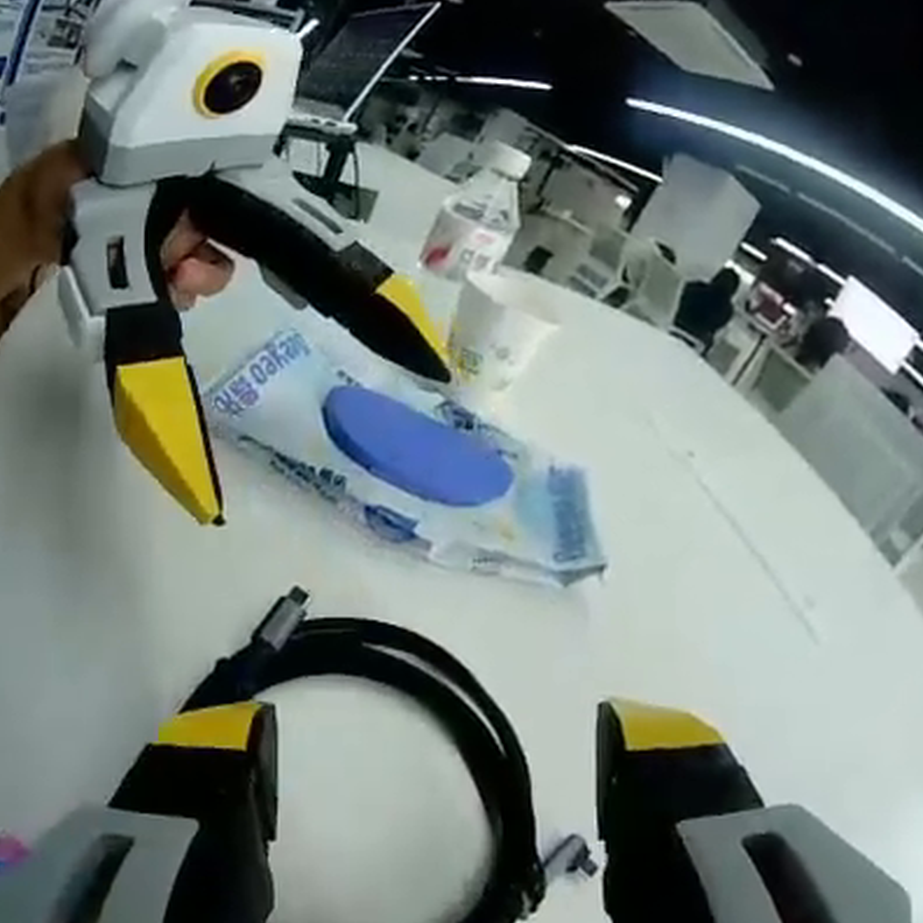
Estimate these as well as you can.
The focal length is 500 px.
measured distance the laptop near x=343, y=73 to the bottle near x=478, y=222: 58.4 centimeters
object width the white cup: 5.5 centimeters
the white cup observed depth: 28.7 centimeters
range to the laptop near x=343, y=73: 58.8 centimeters
